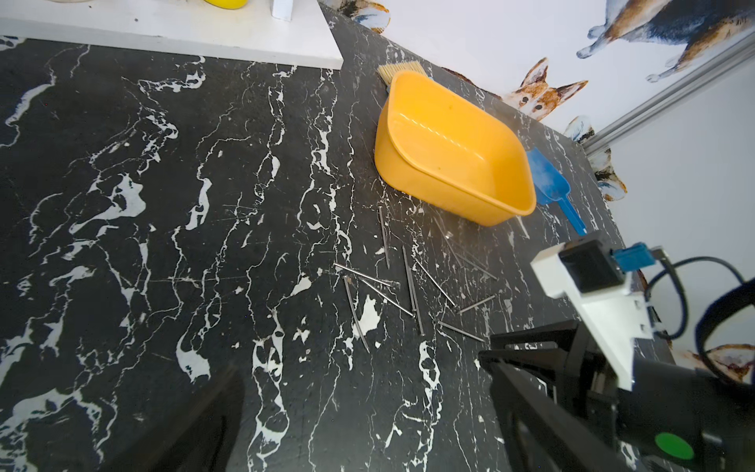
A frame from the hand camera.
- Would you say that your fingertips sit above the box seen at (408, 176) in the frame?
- no
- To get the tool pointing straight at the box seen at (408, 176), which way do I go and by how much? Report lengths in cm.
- 4.7 cm to the right, 0.1 cm up
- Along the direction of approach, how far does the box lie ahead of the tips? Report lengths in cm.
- 24.3 cm
